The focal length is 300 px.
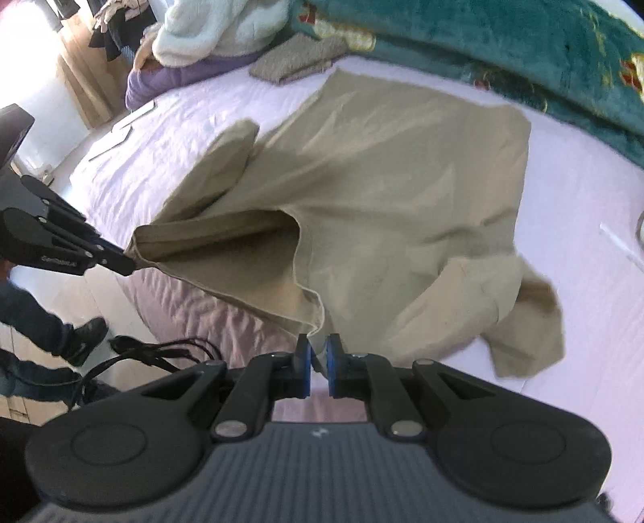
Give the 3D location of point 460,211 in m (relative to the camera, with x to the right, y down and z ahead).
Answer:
(0.171, -0.072, 0.332)

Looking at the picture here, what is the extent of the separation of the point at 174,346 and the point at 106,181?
1.547 feet

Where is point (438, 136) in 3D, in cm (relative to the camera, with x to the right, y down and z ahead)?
(19.0, -21.4, 41.8)

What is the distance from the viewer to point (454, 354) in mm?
261

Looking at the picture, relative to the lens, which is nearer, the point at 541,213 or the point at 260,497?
the point at 260,497

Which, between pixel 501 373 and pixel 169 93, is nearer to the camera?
pixel 501 373

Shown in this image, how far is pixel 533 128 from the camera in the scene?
42.5 cm

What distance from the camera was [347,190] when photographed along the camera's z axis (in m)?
0.37

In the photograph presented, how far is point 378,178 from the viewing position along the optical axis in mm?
377

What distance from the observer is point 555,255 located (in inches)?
11.53

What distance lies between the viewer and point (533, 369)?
22.8cm

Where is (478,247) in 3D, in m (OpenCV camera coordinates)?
(0.179, -0.026, 0.304)

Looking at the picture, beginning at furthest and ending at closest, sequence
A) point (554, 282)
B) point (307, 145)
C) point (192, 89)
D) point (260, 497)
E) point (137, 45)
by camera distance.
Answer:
point (137, 45)
point (192, 89)
point (307, 145)
point (554, 282)
point (260, 497)

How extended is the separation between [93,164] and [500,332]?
93.3cm

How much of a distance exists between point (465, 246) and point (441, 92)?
40.8 cm

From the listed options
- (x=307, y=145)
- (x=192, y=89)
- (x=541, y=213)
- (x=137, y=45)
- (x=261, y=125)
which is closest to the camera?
(x=541, y=213)

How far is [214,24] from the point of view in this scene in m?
0.56

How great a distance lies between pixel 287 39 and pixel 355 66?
27.8 cm

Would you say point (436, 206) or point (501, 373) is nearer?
point (501, 373)

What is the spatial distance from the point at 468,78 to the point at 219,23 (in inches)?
25.48

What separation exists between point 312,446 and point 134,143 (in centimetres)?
79.3

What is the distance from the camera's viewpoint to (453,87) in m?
0.52

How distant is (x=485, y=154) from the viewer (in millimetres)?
384
